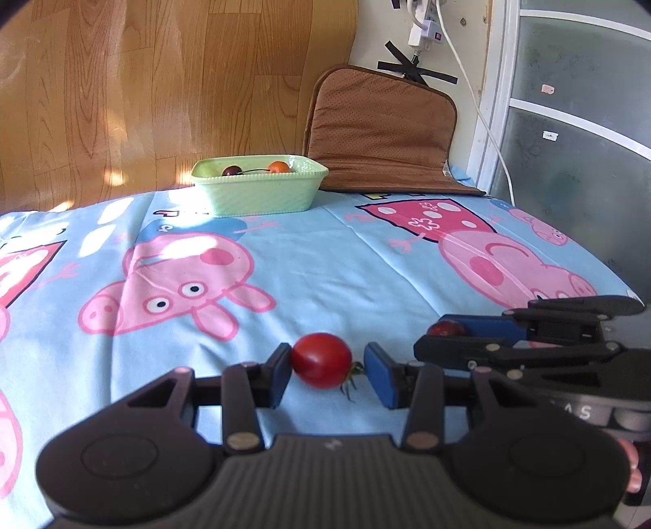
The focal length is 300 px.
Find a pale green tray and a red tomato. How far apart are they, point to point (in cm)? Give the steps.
Pale green tray: pixel (252, 193), depth ≈ 33.7 cm
Red tomato: pixel (322, 359), depth ≈ 13.8 cm
Difference across the image ≈ 16.4 cm
Depth difference = 33.7 − 13.8 = 19.9 cm
Distance = √(difference across the image² + depth difference²) = √(16.4² + 19.9²) = 25.8 cm
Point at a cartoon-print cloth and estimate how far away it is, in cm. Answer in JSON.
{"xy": [118, 292], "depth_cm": 20.5}
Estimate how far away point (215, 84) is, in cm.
40.8
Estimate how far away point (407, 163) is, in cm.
64.9
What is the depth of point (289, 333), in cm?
19.6
